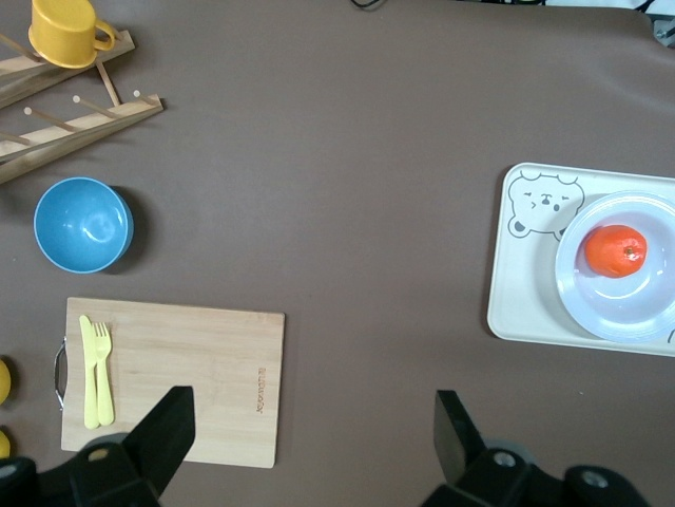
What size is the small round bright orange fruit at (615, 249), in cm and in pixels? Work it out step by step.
Actual span ≈ 7.4 cm
Opposite edges: (615, 225), (615, 277)
Span in the image = 277 - 225 = 52 px
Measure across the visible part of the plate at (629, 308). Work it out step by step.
Actual span ≈ 22.1 cm
Opposite edges: (614, 193), (614, 341)
Span in the image = 341 - 193 = 148 px
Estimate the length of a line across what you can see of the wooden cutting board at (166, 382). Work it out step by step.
Actual span ≈ 32.2 cm
Opposite edges: (68, 374), (278, 391)
Span in the image = √((278 - 68)² + (391 - 374)²) = 211 px
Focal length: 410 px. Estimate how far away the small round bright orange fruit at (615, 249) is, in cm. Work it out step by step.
Distance = focal length · actual span / span in the image = 410 · 7.4 / 52 = 58.3 cm
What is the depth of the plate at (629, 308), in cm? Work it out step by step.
Distance = focal length · actual span / span in the image = 410 · 22.1 / 148 = 61.2 cm
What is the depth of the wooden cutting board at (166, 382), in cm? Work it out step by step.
Distance = focal length · actual span / span in the image = 410 · 32.2 / 211 = 62.6 cm
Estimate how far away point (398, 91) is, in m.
0.612
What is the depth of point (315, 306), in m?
0.624
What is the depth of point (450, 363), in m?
0.626
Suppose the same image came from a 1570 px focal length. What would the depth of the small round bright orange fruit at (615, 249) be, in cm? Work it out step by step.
Distance = focal length · actual span / span in the image = 1570 · 7.4 / 52 = 223.4 cm
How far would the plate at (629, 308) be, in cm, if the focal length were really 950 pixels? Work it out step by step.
Distance = focal length · actual span / span in the image = 950 · 22.1 / 148 = 141.9 cm
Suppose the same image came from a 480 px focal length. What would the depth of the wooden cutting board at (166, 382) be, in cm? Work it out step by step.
Distance = focal length · actual span / span in the image = 480 · 32.2 / 211 = 73.3 cm
